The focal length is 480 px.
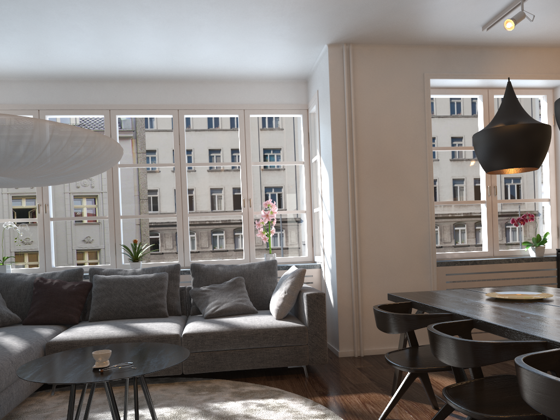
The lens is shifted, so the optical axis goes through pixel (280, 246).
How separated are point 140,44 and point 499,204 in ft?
164

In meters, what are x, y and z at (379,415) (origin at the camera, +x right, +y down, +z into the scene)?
(0.59, 1.01, 2.87)

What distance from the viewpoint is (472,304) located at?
2.59 metres

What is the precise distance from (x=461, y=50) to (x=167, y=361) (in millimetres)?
3860

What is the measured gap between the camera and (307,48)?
436 cm

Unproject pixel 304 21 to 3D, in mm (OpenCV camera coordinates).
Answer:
(197, -1780, 3820)

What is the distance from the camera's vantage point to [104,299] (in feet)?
13.6

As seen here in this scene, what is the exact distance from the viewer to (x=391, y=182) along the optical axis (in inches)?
173

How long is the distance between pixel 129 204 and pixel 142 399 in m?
58.3

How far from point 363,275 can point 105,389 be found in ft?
8.04

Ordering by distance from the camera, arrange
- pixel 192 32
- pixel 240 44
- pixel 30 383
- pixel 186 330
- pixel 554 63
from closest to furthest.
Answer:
pixel 30 383 → pixel 186 330 → pixel 192 32 → pixel 240 44 → pixel 554 63

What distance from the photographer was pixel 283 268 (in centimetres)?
489

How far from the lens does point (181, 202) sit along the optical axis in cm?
508

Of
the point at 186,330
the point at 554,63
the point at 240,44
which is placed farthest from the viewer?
the point at 554,63

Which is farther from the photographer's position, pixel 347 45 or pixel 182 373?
pixel 347 45

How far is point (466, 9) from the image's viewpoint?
12.2 ft

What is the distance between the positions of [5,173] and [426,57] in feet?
11.9

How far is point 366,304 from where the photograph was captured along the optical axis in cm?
436

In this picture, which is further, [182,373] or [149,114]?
[149,114]

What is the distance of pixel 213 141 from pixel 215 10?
57134 mm

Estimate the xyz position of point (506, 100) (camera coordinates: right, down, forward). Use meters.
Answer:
(1.29, -0.83, 2.76)

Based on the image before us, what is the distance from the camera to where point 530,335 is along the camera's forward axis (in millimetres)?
1792

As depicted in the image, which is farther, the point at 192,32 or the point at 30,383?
the point at 192,32
